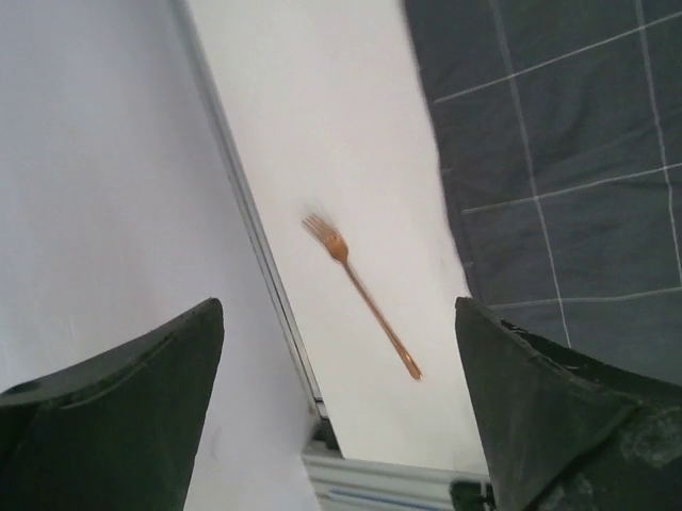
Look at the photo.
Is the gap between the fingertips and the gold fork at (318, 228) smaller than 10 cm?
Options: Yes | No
No
